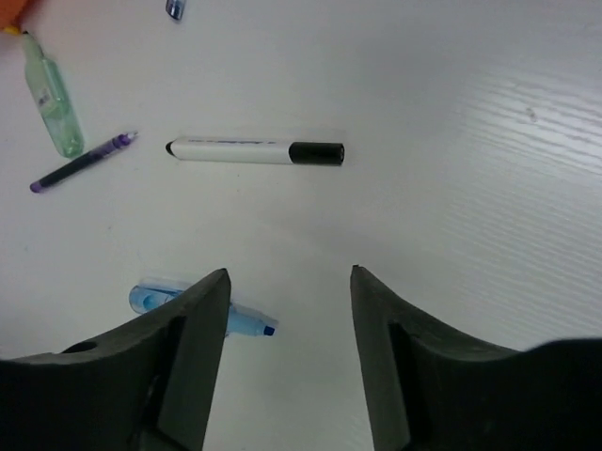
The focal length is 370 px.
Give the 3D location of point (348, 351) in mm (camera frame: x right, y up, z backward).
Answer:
(27, -72, -218)

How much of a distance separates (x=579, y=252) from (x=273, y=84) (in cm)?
18.6

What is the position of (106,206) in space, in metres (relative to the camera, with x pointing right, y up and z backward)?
(-0.151, 0.017, -0.285)

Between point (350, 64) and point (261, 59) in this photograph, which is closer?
point (350, 64)

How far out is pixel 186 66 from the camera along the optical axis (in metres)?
0.250

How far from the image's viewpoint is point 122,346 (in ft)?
0.244

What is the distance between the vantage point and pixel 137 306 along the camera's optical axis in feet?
0.876

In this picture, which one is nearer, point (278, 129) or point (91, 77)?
point (278, 129)

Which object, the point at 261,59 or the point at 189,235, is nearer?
the point at 261,59

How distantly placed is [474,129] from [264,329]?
0.164m

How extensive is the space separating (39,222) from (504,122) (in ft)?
1.170

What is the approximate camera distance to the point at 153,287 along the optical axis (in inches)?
10.65

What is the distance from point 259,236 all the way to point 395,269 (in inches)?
3.40

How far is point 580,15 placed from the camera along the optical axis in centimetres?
16.7

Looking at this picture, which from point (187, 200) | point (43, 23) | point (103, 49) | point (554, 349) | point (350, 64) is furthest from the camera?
point (43, 23)

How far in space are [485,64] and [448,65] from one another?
0.018 m

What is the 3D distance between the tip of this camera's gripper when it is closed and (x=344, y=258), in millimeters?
72

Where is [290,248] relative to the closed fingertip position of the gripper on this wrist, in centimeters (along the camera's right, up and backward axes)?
(-0.3, 0.7, -7.9)

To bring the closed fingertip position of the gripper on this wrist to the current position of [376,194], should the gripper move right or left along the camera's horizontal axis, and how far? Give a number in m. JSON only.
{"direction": "right", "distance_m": 0.046}

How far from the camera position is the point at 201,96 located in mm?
246

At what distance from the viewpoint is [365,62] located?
205 millimetres

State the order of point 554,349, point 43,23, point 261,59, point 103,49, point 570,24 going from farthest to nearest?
point 43,23 > point 103,49 > point 261,59 > point 570,24 > point 554,349

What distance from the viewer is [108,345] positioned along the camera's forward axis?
0.245 ft

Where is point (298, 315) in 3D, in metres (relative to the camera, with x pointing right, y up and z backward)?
(-0.003, -0.053, -0.228)

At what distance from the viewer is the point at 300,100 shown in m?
0.221

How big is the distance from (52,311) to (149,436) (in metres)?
0.308

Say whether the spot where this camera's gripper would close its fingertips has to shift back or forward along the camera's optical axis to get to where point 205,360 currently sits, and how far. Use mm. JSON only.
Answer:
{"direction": "back", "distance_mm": 37}
